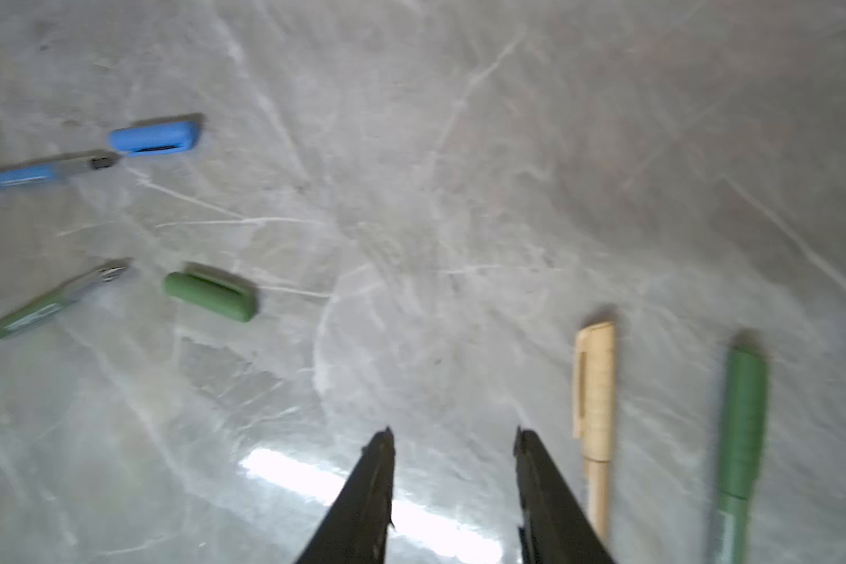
| the tan pen seen at [595, 410] left or right of hand | right |
| the tan pen seen at [595, 410] distance along gripper axis (centimetres) | 6.4 |
